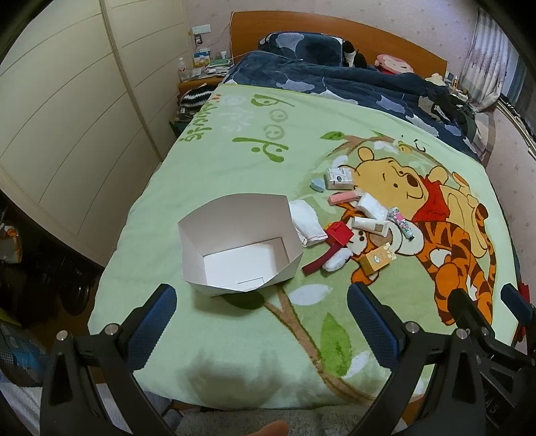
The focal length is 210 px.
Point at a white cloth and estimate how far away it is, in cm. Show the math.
Pixel: (307, 223)
Endpoints: (295, 199), (316, 243)
Size in pixels = √((316 - 295)² + (243 - 199)²) = 49 px
True size ≈ 12.0 cm
Depth = focal length · true size / size in pixels = 210 · 12.0 / 49 = 51.4 cm
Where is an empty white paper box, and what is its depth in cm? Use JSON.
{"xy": [240, 247], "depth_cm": 48.6}
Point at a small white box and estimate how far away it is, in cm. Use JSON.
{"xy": [340, 178], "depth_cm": 54.9}
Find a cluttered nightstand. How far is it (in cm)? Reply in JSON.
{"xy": [201, 72], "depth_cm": 130.3}
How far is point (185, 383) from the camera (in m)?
0.326
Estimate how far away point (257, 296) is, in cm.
42.9
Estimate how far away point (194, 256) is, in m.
0.397
